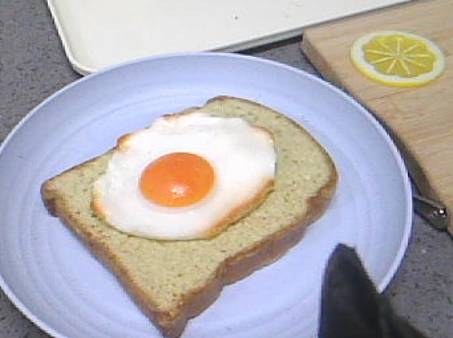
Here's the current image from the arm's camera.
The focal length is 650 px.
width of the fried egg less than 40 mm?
no
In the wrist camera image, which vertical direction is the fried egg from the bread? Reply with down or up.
up
